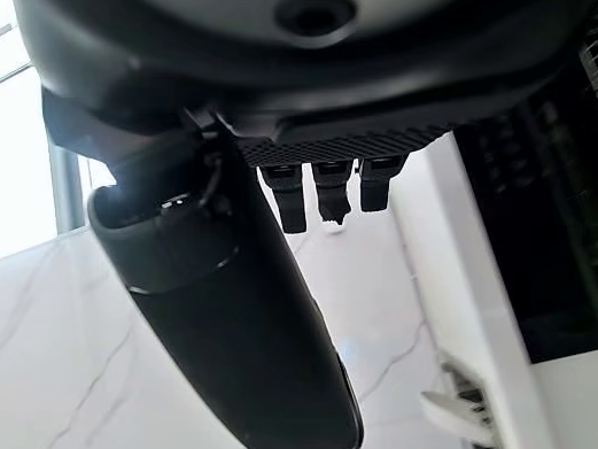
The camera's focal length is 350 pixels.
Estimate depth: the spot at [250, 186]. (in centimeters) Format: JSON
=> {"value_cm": 6.9}
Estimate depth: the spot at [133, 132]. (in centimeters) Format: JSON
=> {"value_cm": 5.7}
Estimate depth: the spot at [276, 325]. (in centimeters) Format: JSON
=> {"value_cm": 7.2}
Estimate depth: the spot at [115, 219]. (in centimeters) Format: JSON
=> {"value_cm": 6.1}
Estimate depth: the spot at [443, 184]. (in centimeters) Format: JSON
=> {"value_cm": 46.8}
